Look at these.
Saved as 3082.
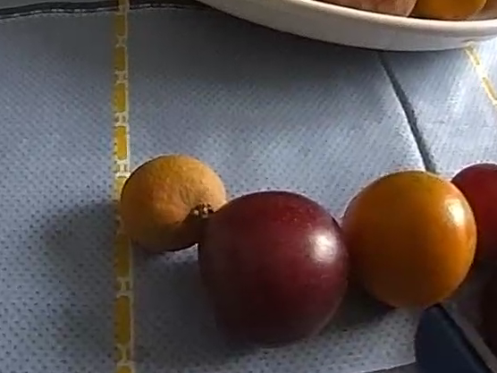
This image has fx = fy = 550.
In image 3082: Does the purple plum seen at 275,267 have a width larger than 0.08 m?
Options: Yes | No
No
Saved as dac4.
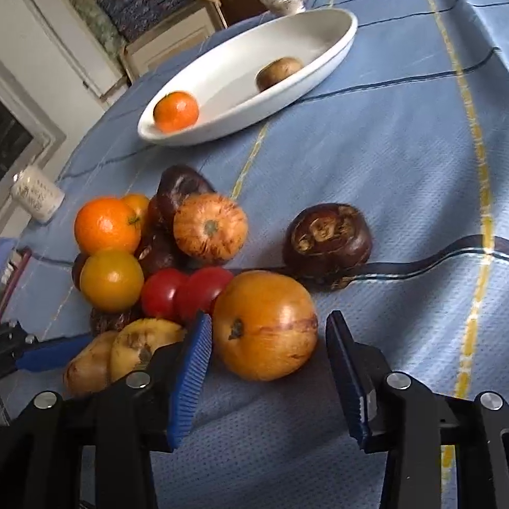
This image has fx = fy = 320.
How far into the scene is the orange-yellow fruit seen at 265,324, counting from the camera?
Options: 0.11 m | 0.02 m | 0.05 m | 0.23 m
0.11 m
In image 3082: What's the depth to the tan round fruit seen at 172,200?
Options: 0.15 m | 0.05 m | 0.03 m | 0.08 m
0.15 m
